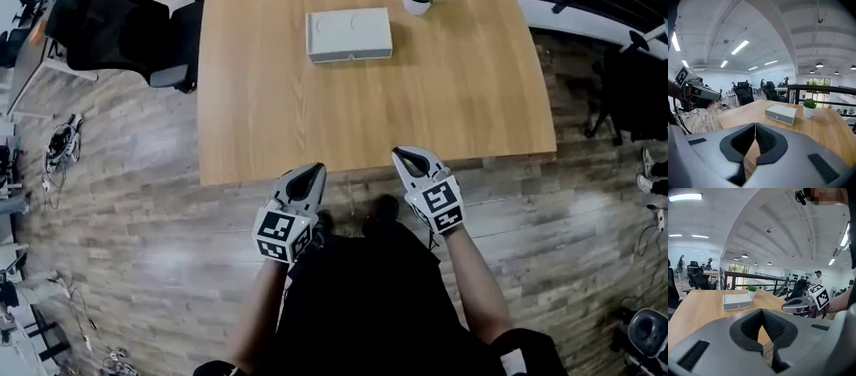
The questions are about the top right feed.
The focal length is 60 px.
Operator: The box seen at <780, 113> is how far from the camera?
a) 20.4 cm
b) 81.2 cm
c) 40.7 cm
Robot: c) 40.7 cm
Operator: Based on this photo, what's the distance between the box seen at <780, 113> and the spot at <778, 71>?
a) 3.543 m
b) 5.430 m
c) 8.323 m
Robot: b) 5.430 m
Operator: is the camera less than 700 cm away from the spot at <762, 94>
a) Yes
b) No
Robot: a) Yes
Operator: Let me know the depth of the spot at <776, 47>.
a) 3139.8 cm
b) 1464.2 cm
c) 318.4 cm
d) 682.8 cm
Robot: c) 318.4 cm
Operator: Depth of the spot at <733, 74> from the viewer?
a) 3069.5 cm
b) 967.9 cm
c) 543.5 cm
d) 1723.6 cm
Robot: c) 543.5 cm
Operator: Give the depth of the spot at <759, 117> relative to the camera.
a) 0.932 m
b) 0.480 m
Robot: b) 0.480 m
